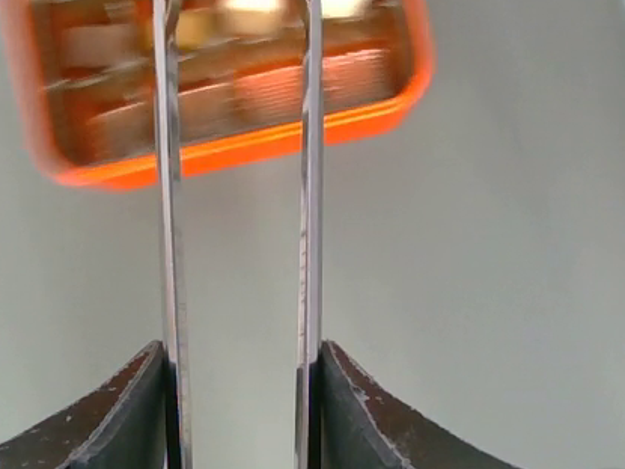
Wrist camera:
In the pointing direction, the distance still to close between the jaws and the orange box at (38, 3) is 20.2 cm.
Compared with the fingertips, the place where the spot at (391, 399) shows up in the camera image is lower.
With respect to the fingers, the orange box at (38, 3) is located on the left.
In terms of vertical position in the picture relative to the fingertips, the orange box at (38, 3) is further up.
